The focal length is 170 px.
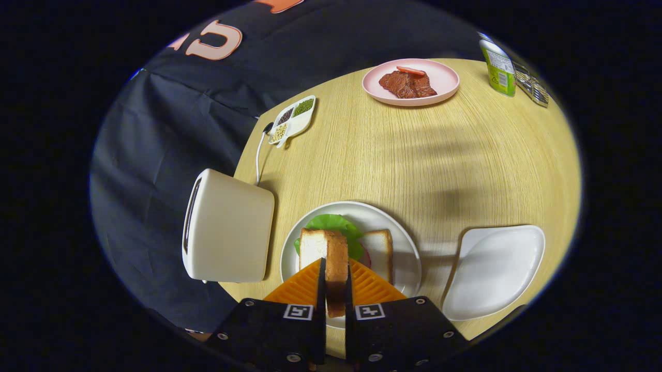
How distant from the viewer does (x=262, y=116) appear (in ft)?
2.011

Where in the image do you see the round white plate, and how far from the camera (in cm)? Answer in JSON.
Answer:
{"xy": [408, 248], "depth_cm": 16.2}

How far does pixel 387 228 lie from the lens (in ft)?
0.607

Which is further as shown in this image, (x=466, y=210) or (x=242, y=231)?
(x=242, y=231)

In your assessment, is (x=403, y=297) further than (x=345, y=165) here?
No

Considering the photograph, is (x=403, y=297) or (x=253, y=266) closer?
(x=403, y=297)

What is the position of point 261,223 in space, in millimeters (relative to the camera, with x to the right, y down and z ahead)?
(-135, 64, 282)

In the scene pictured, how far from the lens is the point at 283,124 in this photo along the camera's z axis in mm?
412

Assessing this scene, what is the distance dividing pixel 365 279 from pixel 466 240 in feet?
0.415

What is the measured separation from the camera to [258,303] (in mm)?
63

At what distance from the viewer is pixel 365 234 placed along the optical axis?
192mm

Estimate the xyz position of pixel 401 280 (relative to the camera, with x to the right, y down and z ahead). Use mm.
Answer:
(74, 113, 158)

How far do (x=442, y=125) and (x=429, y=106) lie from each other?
0.184 feet

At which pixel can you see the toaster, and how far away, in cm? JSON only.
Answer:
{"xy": [227, 227], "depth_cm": 22.4}

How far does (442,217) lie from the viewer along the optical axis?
0.546 feet

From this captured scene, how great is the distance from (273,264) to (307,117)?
374 mm

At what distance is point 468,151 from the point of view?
16.5 cm

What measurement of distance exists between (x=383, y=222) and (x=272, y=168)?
0.311 metres

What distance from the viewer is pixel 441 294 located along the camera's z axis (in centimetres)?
13.2

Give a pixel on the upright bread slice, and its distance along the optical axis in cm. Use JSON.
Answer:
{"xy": [331, 263], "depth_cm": 11.1}
